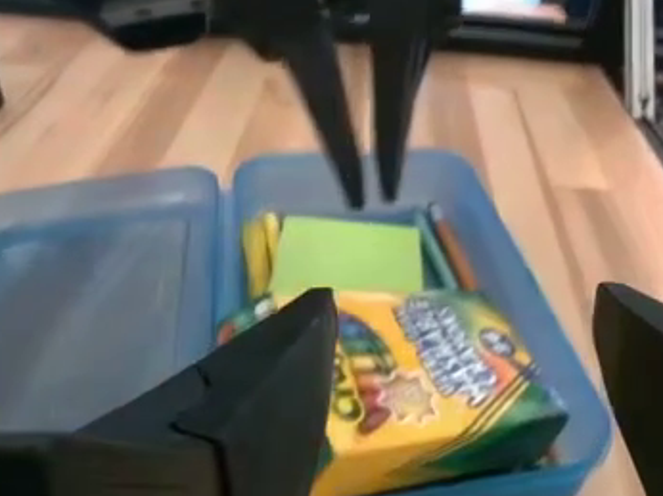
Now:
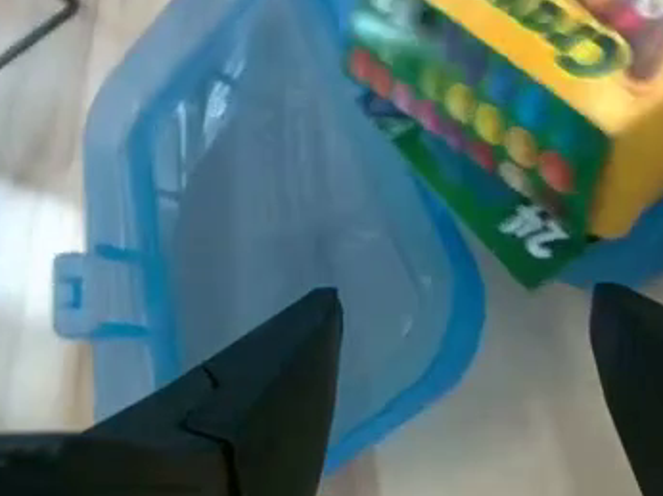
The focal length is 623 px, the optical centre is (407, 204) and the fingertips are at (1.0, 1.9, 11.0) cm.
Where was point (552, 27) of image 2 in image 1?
[337, 382]
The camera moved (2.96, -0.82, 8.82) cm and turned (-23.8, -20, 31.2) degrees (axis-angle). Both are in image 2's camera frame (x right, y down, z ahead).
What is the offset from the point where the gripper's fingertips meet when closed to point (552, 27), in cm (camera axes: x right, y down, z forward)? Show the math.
In image 1: (337, 382)
Lens distortion: small
With the camera's turn undone = (337, 382) rotated by (23.8, 20, -31.2) degrees = (582, 80)
Shift in y = 80 - 27 = 53 px
Pixels from centre = 80 - 204 = -124 px
Depth = (focal length · move down - pixels from centre · move ahead) / shift = (623 · (-0.82) - (-124) · 8.82) / 53 = (-510.86 - (-1093.68)) / 53 = 582.82 / 53 = 11.0 cm
Right of the camera = (x - centre x) · depth / focal length = (552 - 407) · 11.0 / 623 = 2.6 cm
Down from the camera = (y - centre y) · depth / focal length = (27 - 204) · 11.0 / 623 = -3.1 cm
Offset = (right, down, depth) - fingertips = (2.6, -3.1, 11.0) - (1.0, 1.9, 11.0) = (1.6, -5.0, 0.0) cm
Would closing now pinch that exact spot? no
